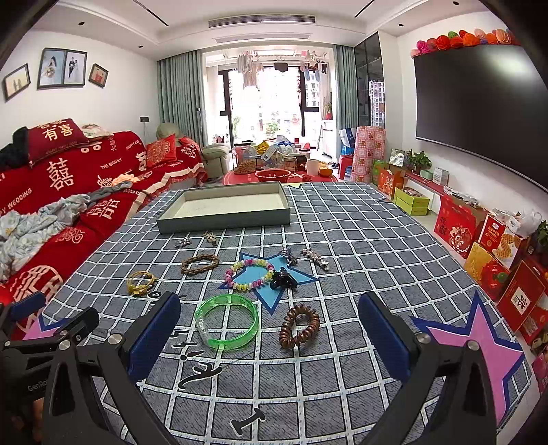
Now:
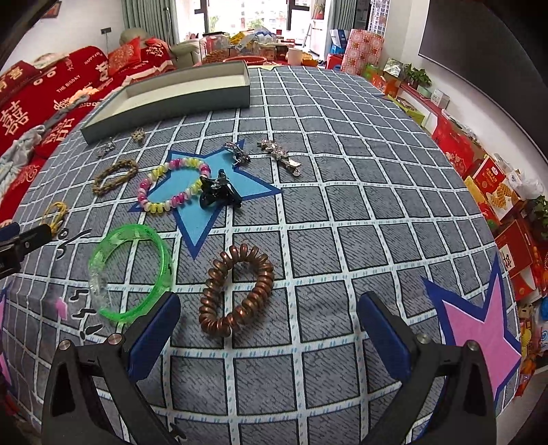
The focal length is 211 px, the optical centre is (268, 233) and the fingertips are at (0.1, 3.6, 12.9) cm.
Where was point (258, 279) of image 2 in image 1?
[310, 322]
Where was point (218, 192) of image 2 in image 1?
[282, 280]
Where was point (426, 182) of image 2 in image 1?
[414, 260]
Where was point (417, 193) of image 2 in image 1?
[406, 269]
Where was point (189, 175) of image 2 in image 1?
[259, 269]
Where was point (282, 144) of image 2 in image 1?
[316, 251]
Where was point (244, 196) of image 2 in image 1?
[297, 282]
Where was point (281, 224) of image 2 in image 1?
[320, 296]
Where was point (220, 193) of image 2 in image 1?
[283, 280]
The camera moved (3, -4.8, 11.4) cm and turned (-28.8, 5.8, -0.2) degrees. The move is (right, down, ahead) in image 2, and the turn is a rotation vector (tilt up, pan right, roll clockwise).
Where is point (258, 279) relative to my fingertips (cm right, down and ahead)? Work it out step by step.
In image 1: (310, 322)
Lens distortion: too large to triangulate
Depth ≈ 12.6 cm
Right of the camera = (x − centre x) × depth / focal length = (258 − 268) × 12.6 / 211 = -0.6 cm
Down from the camera = (y − centre y) × depth / focal length = (279 − 233) × 12.6 / 211 = 2.7 cm
From the fingertips = (right, down, depth) − fingertips = (-0.6, 2.7, 12.6) − (0.1, 3.6, 12.9) = (-0.7, -0.9, -0.3) cm
Between the fingers? yes
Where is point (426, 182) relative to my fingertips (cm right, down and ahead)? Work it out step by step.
In image 1: (414, 260)
Lens distortion: too large to triangulate
Depth ≈ 19.6 cm
Right of the camera ≈ 19.2 cm
Down from the camera ≈ -6.2 cm
From the fingertips = (right, down, depth) − fingertips = (19.2, -6.2, 19.6) − (0.1, 3.6, 12.9) = (19.1, -9.8, 6.7) cm
Between the fingers? no
